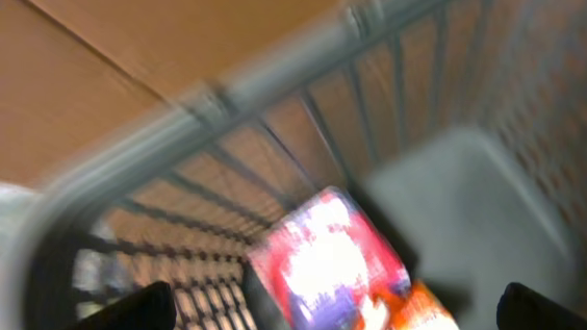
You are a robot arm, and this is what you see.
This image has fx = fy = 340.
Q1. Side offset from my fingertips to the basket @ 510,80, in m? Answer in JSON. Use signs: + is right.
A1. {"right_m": 0.167}

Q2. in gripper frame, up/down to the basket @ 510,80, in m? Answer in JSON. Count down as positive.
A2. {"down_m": -0.018}

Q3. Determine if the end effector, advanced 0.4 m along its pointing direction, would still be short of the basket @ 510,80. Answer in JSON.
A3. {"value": false}

